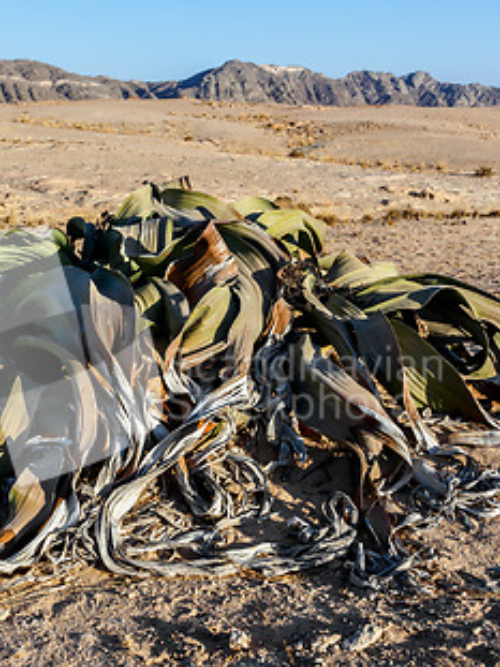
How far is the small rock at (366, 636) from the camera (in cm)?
214.1
